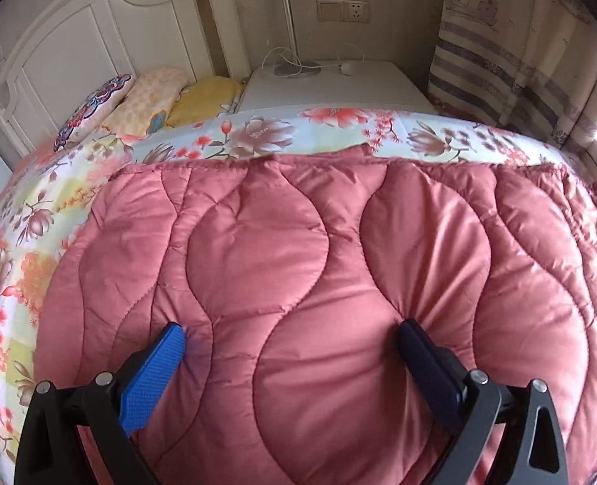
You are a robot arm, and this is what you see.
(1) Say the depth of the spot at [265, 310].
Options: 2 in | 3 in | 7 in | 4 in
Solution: 4 in
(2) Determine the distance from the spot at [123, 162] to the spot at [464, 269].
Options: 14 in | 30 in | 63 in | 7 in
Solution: 14 in
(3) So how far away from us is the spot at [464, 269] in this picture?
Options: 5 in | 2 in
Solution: 5 in
